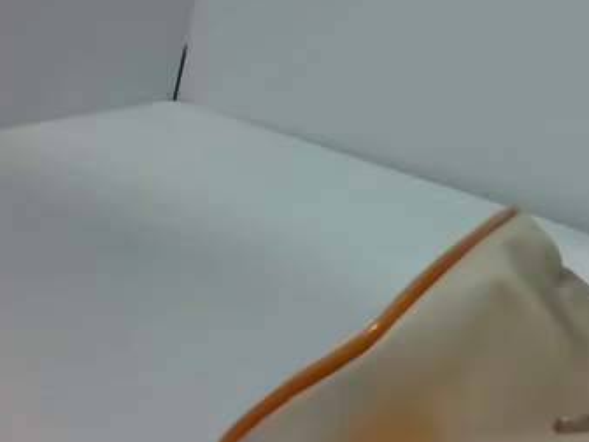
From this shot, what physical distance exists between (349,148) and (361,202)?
159mm

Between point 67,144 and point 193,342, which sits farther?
point 67,144

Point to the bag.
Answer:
(461, 349)

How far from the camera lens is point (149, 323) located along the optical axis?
0.496 meters

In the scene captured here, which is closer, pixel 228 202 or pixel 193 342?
pixel 193 342

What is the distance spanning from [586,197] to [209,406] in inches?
20.21

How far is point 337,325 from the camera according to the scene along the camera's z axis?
545 mm

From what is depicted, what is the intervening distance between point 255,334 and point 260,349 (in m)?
0.017

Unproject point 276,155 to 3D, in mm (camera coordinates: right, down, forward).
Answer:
(-15, -53, 853)

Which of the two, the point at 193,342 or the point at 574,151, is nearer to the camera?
the point at 193,342

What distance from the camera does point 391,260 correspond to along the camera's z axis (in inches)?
26.22

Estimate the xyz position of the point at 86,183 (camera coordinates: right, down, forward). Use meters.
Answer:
(-0.130, -0.024, 0.673)

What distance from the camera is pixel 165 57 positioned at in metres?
0.934

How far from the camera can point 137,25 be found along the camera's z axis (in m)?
0.869

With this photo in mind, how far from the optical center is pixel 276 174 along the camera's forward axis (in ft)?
2.606

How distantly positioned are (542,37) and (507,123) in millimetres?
74

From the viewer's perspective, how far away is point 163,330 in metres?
0.494

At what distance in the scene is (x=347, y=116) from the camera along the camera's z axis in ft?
3.023
